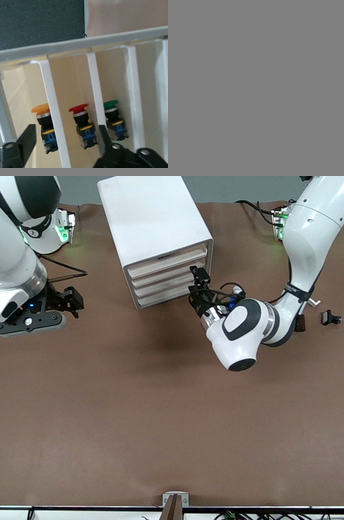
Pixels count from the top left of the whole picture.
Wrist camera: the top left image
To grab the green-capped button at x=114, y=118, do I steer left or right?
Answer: I'd say right.
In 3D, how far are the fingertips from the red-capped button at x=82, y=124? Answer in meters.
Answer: About 0.12 meters.
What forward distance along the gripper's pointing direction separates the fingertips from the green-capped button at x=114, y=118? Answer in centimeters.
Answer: 14 centimeters ahead.
